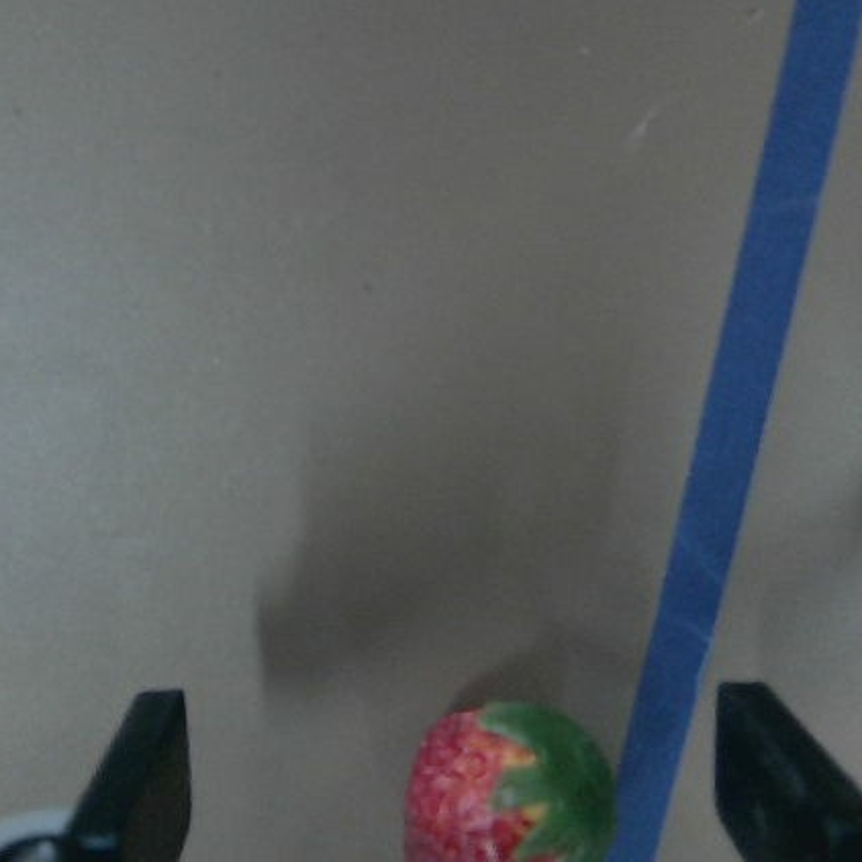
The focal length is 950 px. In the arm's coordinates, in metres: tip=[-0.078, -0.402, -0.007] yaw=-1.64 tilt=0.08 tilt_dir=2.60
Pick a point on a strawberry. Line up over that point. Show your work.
Strawberry: pixel (509, 785)
Spot straight below the gripper: (447, 716)
Error right in the image ≈ 0.008 m
Error up in the image ≈ -0.001 m
Image right, in the arm's axes = (cos(yaw), sin(yaw)) = (cos(-1.64), sin(-1.64)) = (-0.069, -0.998)
Image up, in the arm's axes = (-sin(yaw), cos(yaw)) = (0.998, -0.069)
Move = error right · image right + error up · image up = 0.008 · (-0.069, -0.998) + (-0.001) · (0.998, -0.069) = (-0.002, -0.008) m
Goal = tip + move = (-0.078, -0.402) + (-0.002, -0.008) = (-0.080, -0.410) m
Length of the move = √((-0.002)² + (-0.008)²) = 0.008 m
Lined up already (within 0.02 m)? 0.008 < 0.02, so yes
